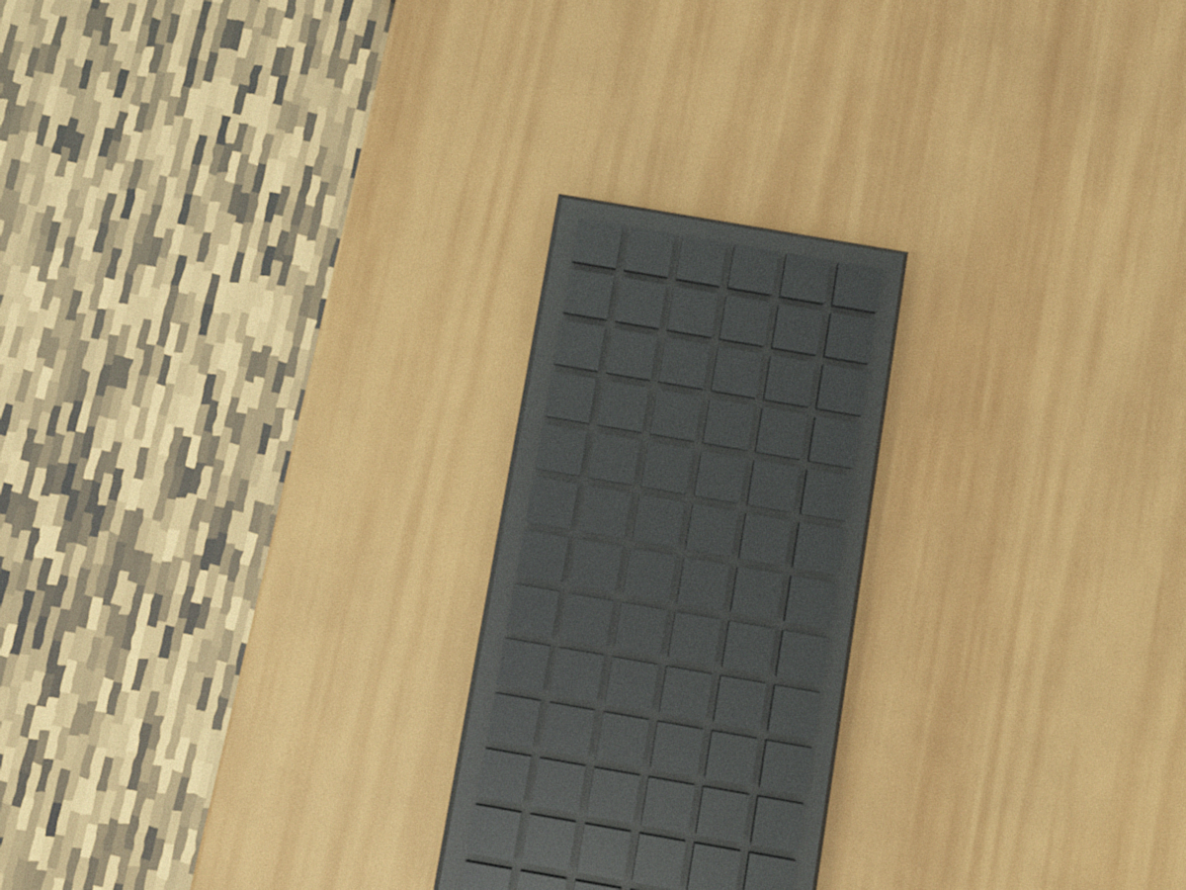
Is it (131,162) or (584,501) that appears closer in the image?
(584,501)

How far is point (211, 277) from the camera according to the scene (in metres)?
1.312

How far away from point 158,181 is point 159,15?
0.229 m

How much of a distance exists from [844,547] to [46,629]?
121.2cm

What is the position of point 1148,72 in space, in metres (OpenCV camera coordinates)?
(0.214, -0.143, 0.389)

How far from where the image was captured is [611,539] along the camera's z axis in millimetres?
357

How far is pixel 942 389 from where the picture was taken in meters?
0.376

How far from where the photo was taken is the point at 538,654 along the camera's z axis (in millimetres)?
350

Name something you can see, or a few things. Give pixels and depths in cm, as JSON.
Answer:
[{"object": "keyboard", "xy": [675, 560], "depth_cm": 35.6}]

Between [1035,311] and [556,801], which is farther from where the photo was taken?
[1035,311]

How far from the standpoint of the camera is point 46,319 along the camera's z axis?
1.306 meters

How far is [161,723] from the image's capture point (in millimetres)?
1257

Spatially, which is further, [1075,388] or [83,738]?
[83,738]

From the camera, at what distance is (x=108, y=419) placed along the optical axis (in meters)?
1.294

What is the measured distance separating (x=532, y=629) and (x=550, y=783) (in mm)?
53

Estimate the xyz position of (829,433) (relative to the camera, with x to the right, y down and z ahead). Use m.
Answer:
(0.084, -0.004, 0.358)

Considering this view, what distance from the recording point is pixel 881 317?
0.365m

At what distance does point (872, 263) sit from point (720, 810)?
200mm
